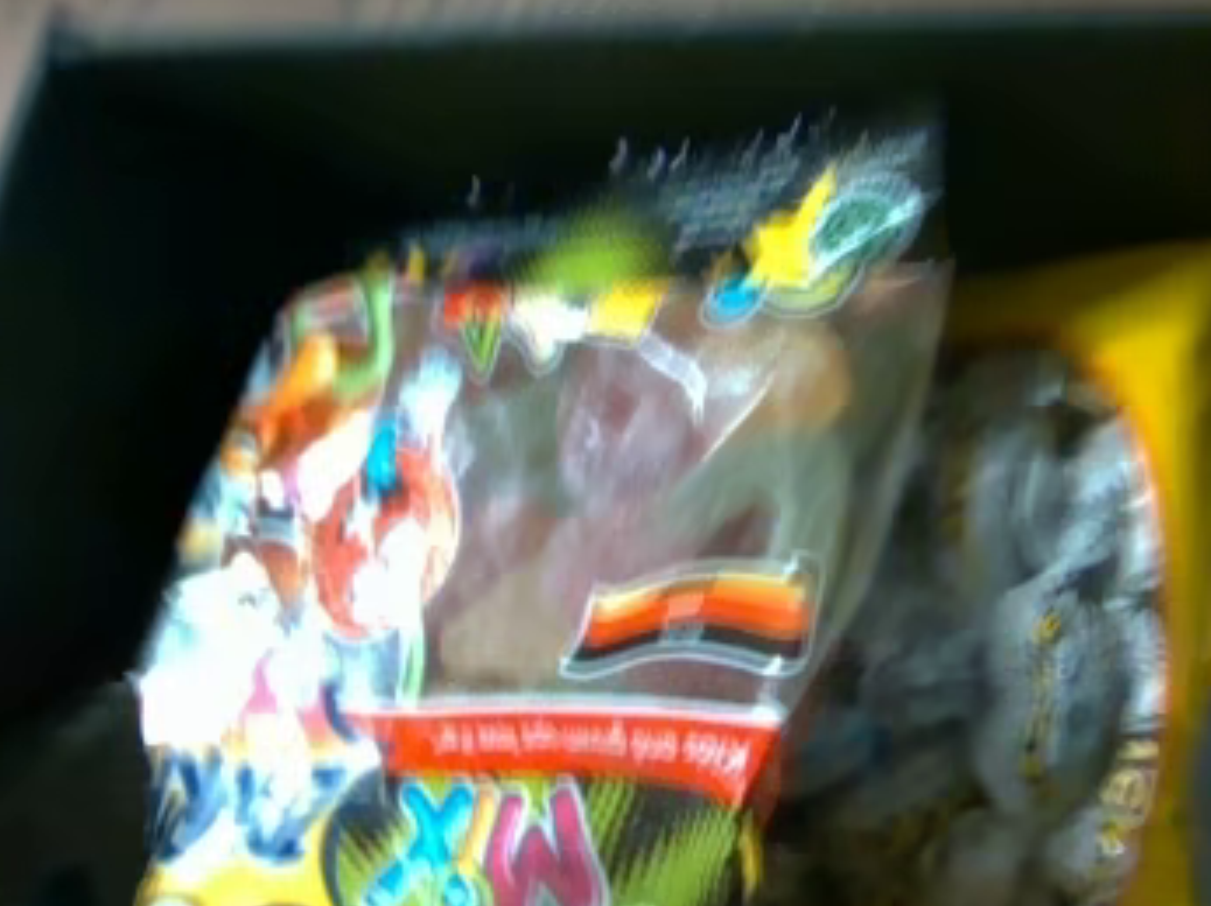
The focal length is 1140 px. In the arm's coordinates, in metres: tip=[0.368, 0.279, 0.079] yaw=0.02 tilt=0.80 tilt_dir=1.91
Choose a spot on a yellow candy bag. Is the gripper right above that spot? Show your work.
Yellow candy bag: at (1006, 820)
Going straight down, the gripper lands at: (743, 767)
Offset right in the picture ≈ 0.026 m
Offset up in the picture ≈ -0.007 m
Picture right, in the arm's axes = (cos(yaw), sin(yaw)) = (cos(0.02), sin(0.02)) = (1.000, 0.020)
Picture up, in the arm's axes = (-sin(yaw), cos(yaw)) = (-0.020, 1.000)
Move = offset right * picture right + offset up * picture up = 0.026 * (1.000, 0.020) + (-0.007) * (-0.020, 1.000) = (0.026, -0.006) m
Target = tip + move = (0.368, 0.279) + (0.026, -0.006) = (0.394, 0.273) m
Length of the move = sqrt(0.026^2 + (-0.006)^2) = 0.027 m
Lined up (within 0.02 m)? 0.027 >= 0.02, so no
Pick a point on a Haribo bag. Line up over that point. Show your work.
Haribo bag: at (554, 480)
Going straight down, the gripper lands at: (743, 767)
Offset right in the picture ≈ -0.023 m
Offset up in the picture ≈ 0.032 m
Picture right, in the arm's axes = (cos(yaw), sin(yaw)) = (cos(0.02), sin(0.02)) = (1.000, 0.020)
Picture up, in the arm's axes = (-sin(yaw), cos(yaw)) = (-0.020, 1.000)
Move = offset right * picture right + offset up * picture up = -0.023 * (1.000, 0.020) + 0.032 * (-0.020, 1.000) = (-0.024, 0.032) m
Target = tip + move = (0.368, 0.279) + (-0.024, 0.032) = (0.344, 0.311) m
Length of the move = sqrt((-0.024)^2 + 0.032^2) = 0.040 m
Lined up already (within 0.02 m)? 0.040 >= 0.02, so no
